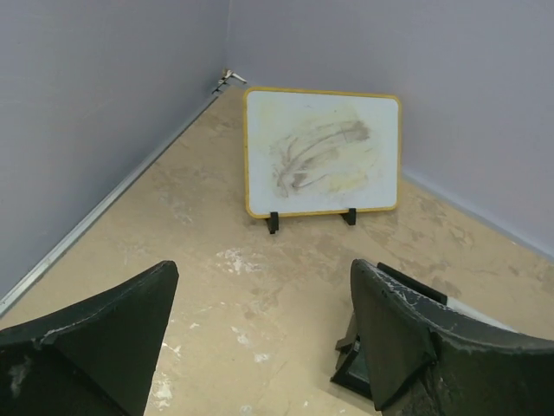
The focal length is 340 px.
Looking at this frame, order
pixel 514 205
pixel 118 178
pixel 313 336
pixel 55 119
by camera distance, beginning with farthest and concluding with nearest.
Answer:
pixel 514 205
pixel 118 178
pixel 313 336
pixel 55 119

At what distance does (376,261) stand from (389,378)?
1.731ft

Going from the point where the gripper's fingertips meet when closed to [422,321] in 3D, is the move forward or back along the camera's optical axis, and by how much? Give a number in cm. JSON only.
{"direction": "back", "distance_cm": 6.8}

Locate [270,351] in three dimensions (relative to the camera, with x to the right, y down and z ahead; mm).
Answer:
(-16, 205, 491)

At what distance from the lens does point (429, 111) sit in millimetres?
615

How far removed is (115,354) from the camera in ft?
0.300

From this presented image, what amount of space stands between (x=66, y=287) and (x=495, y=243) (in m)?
0.780

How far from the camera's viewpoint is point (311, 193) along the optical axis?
58.6 centimetres

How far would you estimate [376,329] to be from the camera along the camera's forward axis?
111 millimetres

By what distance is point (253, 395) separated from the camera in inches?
18.06

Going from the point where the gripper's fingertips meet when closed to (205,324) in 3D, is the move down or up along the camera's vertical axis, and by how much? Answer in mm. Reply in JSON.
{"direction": "down", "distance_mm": 140}

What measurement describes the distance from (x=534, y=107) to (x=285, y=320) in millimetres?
518

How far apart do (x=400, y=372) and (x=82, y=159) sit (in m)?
0.509

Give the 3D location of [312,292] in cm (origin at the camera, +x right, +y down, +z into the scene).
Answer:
(5.0, 13.3, 54.9)

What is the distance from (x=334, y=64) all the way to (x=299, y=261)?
0.373m

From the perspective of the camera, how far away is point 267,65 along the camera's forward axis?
27.68 inches

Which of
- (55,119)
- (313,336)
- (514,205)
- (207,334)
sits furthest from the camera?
(514,205)

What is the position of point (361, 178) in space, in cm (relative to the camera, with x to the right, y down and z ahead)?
(14.5, -5.8, 61.3)

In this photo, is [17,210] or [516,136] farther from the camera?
[516,136]

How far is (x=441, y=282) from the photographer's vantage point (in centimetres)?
61.4

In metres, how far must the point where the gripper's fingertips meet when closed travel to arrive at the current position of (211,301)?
0.388

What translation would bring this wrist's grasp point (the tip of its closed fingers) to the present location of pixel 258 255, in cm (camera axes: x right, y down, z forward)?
(-3.0, 4.8, 41.2)

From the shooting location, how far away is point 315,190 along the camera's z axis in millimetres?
588

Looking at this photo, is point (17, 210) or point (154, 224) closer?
point (17, 210)

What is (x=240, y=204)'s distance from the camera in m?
0.598

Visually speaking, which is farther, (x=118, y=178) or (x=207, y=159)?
(x=207, y=159)

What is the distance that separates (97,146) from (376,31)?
18.83 inches
